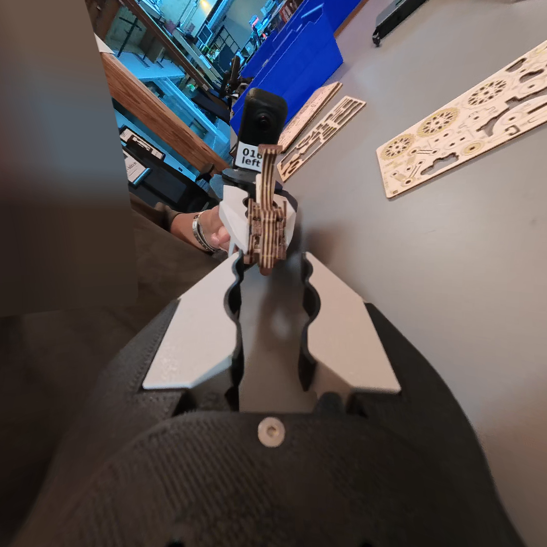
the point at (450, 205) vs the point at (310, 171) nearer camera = point at (450, 205)
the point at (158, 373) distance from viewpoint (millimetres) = 65
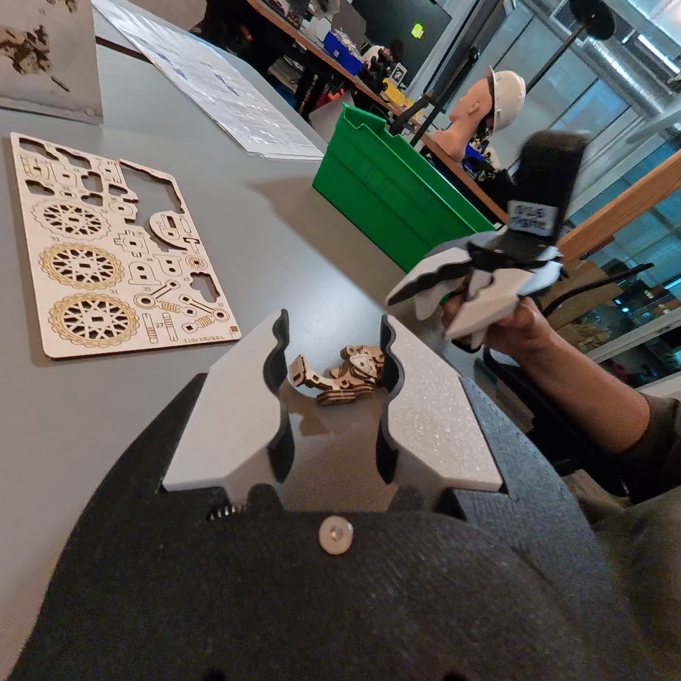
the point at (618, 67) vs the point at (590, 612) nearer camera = point at (590, 612)
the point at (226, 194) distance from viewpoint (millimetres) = 276
